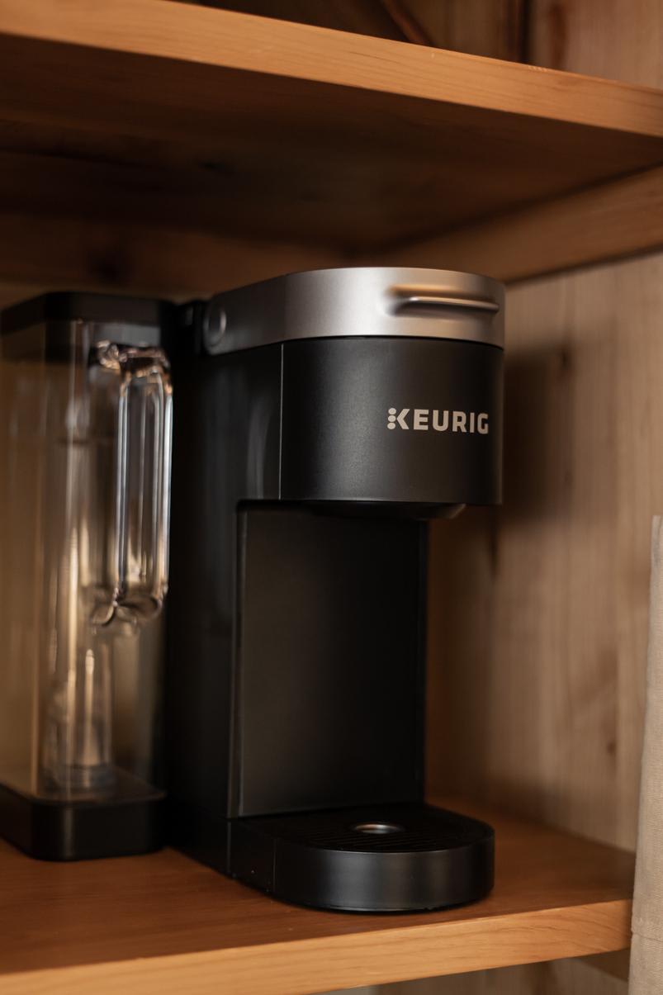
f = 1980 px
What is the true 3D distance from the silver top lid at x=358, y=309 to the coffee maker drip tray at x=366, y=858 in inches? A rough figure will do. ~10 inches
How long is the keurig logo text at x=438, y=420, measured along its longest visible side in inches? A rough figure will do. ~2 inches
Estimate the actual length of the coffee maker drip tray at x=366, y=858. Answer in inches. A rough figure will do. ~5 inches
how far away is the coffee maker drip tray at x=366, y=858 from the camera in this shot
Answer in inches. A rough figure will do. ~37 inches
